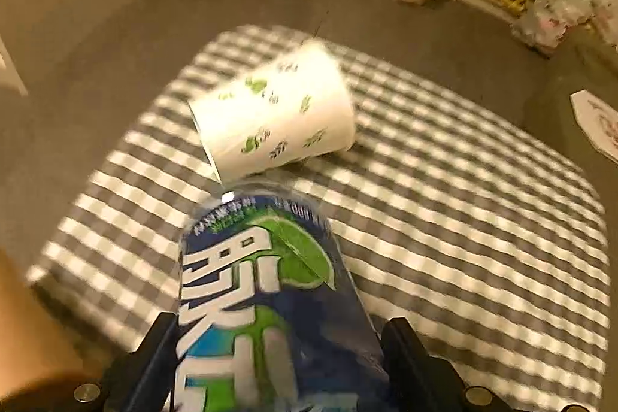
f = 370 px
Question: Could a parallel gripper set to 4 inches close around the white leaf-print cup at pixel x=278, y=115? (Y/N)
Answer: Y

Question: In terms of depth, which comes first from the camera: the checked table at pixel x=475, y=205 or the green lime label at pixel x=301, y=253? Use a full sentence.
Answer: Between the checked table at pixel x=475, y=205 and the green lime label at pixel x=301, y=253, the one more in the foreground is the green lime label.

